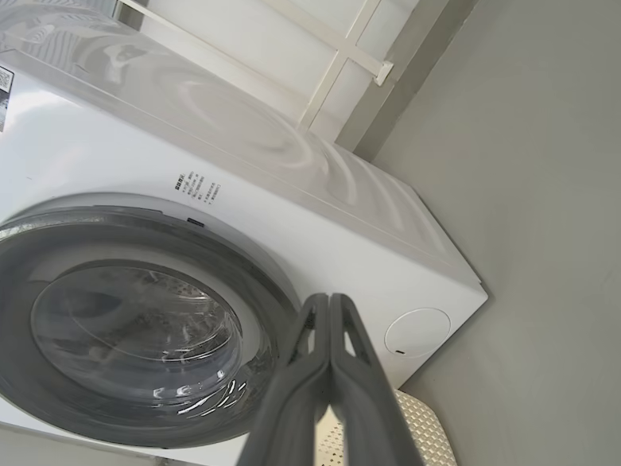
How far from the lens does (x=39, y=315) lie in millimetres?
522

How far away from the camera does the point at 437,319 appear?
0.58 metres

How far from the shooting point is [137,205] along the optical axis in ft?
1.40

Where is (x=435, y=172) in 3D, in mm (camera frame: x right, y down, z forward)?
(286, -139, 890)

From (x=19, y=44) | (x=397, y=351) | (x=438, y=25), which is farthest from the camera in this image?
(x=438, y=25)

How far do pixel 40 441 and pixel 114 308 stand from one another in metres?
1.48

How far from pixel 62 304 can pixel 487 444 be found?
23.62 inches

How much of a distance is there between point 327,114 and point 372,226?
761mm

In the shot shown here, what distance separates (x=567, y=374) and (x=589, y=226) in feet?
0.64

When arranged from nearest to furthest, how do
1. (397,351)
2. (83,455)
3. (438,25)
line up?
1. (397,351)
2. (438,25)
3. (83,455)

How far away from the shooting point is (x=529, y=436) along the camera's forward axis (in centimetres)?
45.9

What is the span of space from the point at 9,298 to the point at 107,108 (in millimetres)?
279

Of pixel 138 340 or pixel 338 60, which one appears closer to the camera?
pixel 138 340

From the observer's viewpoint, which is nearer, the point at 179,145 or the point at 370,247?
the point at 179,145

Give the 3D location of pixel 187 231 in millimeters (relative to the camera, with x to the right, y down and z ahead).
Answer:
(-133, -2, 425)

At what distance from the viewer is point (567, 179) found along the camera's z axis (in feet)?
1.84

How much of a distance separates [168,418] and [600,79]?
0.86 m

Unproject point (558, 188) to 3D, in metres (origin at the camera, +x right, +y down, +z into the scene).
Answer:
(0.369, -0.067, 0.568)

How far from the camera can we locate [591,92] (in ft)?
1.91

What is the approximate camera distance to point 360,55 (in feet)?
3.56

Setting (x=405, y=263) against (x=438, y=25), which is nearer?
(x=405, y=263)

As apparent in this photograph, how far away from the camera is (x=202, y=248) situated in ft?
1.41

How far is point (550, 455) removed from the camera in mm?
427
